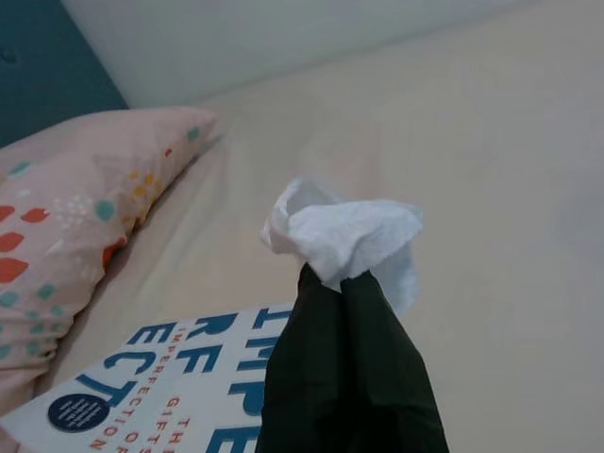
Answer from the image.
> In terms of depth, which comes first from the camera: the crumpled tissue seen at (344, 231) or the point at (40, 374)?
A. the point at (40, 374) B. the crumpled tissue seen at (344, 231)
B
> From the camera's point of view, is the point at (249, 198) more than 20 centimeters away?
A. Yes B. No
A
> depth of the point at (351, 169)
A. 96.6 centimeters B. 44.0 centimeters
B
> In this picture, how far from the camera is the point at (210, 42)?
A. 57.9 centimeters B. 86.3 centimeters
B
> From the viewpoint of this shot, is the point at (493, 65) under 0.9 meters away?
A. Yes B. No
A
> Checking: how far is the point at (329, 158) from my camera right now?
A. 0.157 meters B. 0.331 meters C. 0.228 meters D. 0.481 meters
D
